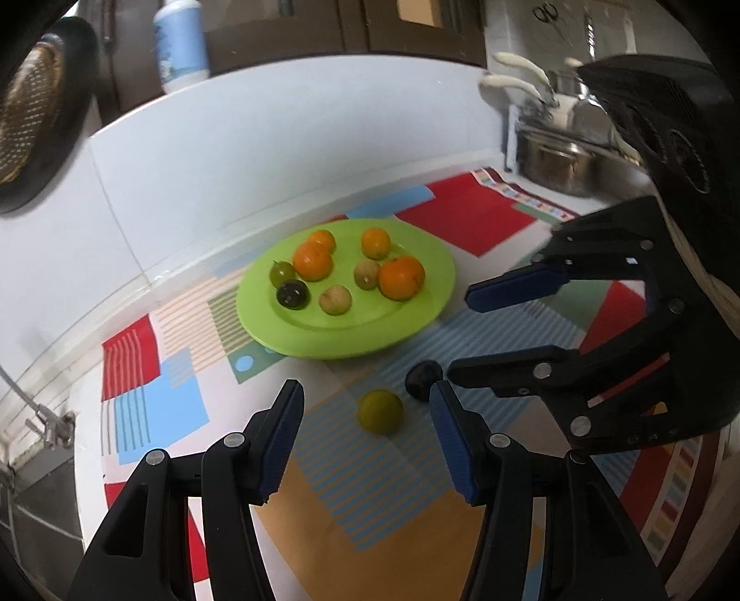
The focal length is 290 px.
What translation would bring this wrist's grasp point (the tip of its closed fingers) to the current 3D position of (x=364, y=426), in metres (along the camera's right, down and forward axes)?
(-0.001, 0.034, 0.034)

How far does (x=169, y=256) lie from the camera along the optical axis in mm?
276

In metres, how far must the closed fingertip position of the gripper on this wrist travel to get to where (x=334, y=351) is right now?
0.078

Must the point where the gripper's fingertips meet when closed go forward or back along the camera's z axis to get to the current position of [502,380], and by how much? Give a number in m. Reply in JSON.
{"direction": "back", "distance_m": 0.030}

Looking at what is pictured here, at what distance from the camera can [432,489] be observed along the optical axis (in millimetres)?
141

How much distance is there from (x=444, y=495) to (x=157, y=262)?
1.197 feet

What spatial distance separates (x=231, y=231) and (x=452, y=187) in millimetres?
358

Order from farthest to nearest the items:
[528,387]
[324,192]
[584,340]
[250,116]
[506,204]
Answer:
[506,204] > [324,192] > [250,116] > [584,340] > [528,387]

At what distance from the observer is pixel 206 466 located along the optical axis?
0.060 meters

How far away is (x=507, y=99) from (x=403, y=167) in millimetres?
358

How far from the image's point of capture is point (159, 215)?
244mm

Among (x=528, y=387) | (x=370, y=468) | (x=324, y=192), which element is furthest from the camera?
(x=324, y=192)

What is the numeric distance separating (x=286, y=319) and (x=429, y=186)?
33.4cm

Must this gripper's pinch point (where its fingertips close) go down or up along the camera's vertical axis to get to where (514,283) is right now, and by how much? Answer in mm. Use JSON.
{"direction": "up", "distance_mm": 50}

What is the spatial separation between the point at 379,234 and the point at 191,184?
8.82 inches

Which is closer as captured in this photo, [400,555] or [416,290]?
[400,555]

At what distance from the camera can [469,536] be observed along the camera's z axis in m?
0.116

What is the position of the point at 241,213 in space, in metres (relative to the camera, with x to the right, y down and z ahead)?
(-0.153, -0.122, 0.309)

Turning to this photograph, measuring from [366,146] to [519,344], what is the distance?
32.6 centimetres

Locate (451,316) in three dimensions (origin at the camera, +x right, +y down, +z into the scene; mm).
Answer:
(74, 3, 240)

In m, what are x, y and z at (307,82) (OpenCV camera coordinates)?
(-0.071, -0.281, 0.254)

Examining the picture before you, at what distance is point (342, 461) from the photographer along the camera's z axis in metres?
0.161

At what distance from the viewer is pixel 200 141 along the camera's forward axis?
229 millimetres

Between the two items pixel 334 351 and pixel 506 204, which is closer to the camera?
pixel 334 351

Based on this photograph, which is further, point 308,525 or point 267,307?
point 267,307

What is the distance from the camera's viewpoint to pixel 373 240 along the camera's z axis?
29.4 centimetres

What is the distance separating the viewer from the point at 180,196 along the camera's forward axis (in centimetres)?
24.9
